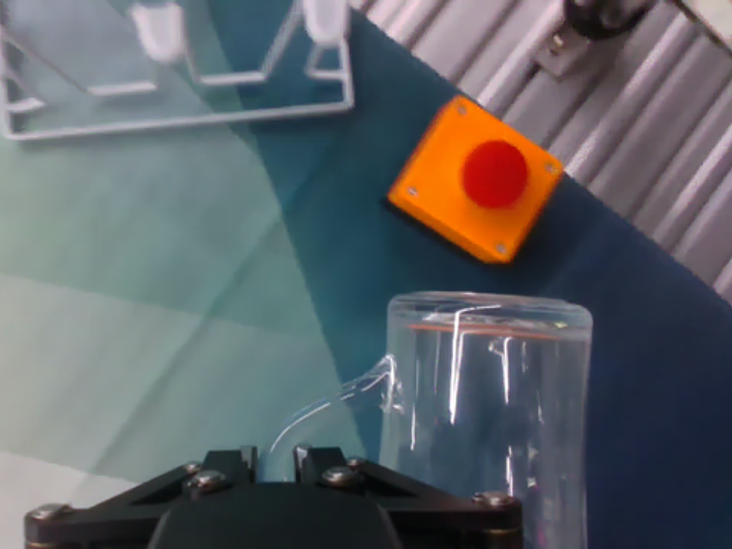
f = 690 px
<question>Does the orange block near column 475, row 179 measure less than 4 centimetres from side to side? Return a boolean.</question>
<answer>false</answer>
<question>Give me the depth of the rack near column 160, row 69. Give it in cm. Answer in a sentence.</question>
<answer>Its depth is about 49.5 centimetres.</answer>
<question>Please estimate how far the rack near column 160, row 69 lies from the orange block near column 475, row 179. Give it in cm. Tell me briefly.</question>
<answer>approx 23.4 centimetres</answer>
